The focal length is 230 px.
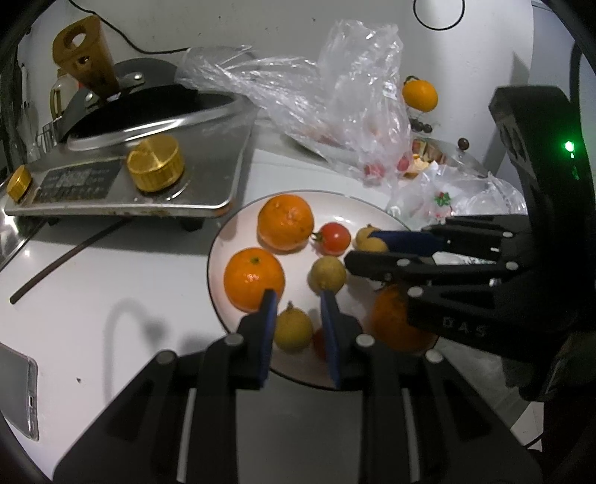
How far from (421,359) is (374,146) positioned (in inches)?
12.05

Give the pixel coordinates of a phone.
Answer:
(15,395)

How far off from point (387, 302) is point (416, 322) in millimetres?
42

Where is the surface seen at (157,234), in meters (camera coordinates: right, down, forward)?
(-0.134, -0.006, 0.191)

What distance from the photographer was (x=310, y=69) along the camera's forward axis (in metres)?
0.330

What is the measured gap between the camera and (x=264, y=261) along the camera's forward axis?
0.441 feet

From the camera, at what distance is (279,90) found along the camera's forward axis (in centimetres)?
30.7

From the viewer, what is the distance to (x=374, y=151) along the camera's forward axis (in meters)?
0.306

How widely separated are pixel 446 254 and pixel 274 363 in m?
0.227

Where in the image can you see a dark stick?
[63, 261]

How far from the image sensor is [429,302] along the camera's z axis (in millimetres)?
77

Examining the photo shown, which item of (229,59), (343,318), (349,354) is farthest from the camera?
(229,59)

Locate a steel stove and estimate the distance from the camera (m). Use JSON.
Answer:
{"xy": [209, 179], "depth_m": 0.142}

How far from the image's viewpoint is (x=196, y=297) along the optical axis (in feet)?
0.504

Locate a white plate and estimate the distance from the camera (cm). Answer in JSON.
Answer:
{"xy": [231, 238], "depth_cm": 16.9}

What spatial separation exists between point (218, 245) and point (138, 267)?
8.3 cm

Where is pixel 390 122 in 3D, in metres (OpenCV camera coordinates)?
(0.149, -0.186, 0.303)

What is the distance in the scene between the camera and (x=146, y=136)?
16.9cm

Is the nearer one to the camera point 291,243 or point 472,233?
point 472,233

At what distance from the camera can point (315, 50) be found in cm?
41.9

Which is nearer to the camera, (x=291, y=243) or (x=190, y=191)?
(x=190, y=191)
